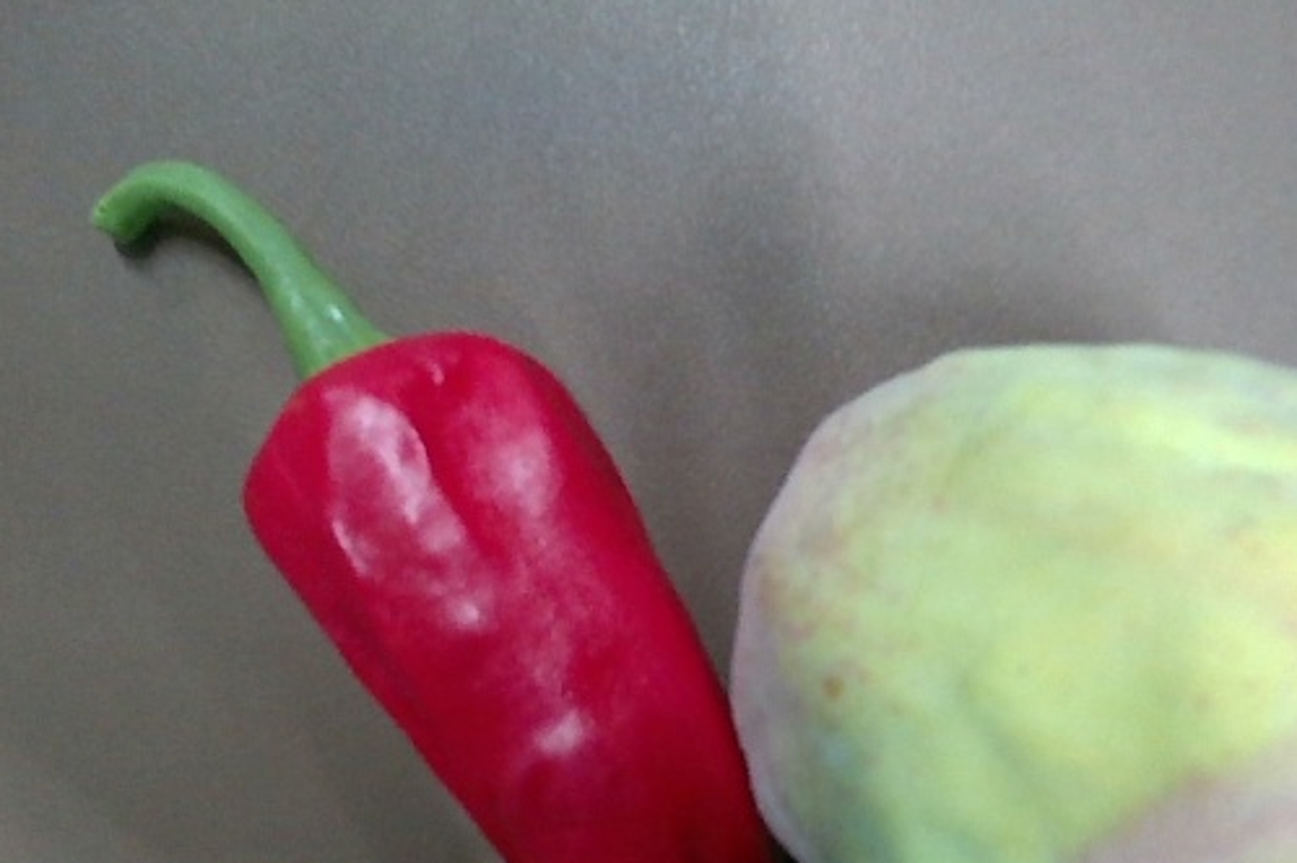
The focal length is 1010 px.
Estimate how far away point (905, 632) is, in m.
0.081
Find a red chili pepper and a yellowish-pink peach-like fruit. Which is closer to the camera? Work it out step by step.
Red chili pepper: at (437, 497), depth ≈ 10.8 cm
Yellowish-pink peach-like fruit: at (1118, 635), depth ≈ 7.4 cm
Compare the depths: 7.4 < 10.8
Closer to the camera: yellowish-pink peach-like fruit
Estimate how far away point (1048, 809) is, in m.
0.075
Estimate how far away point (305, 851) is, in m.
0.151
